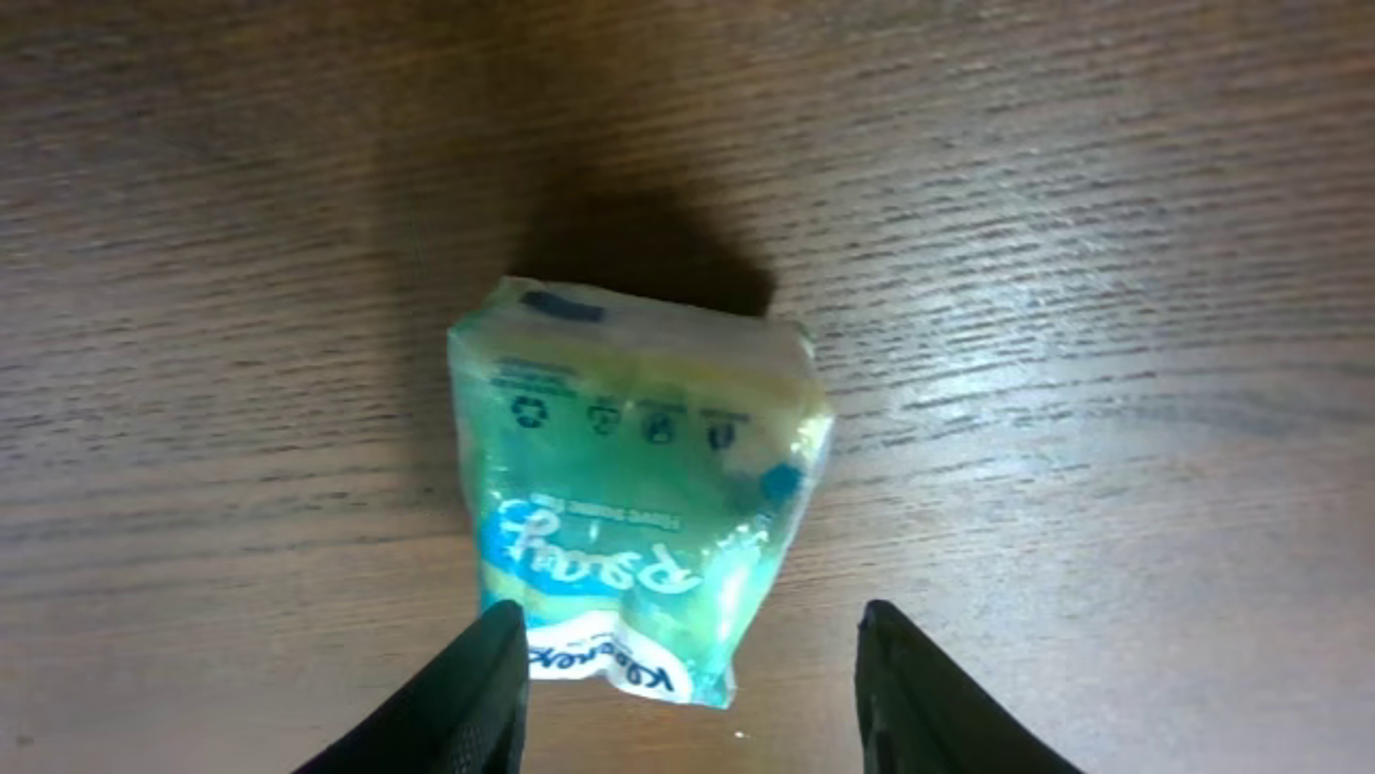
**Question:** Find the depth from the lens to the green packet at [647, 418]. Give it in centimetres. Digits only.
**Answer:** 9.1

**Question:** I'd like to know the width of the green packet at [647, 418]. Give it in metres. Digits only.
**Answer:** 0.049

